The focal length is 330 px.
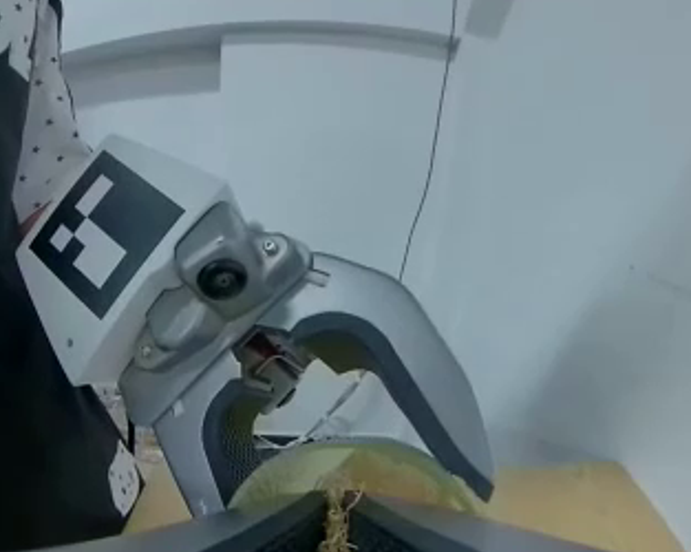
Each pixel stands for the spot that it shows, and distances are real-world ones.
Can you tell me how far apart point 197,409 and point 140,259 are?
0.061 metres

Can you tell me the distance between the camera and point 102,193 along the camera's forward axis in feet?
0.368

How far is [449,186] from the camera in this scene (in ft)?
3.371

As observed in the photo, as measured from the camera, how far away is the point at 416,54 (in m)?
0.909

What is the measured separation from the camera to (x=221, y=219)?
11.4cm

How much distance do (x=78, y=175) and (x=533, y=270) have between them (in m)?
0.735

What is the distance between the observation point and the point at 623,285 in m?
0.411

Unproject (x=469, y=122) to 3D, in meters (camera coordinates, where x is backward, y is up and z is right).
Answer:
(-0.962, 0.471, 0.372)

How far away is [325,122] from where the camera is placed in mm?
966

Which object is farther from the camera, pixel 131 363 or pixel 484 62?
pixel 484 62

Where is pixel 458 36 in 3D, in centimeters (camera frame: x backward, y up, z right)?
(-86.0, 69.8, 32.3)

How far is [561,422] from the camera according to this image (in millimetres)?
490

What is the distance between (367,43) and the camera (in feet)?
2.962

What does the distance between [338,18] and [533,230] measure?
0.776m

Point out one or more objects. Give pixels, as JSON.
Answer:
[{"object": "thin straw-coloured wisp", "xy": [334, 546]}]

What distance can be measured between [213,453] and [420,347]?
0.089 m

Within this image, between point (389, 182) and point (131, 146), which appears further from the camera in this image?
point (389, 182)
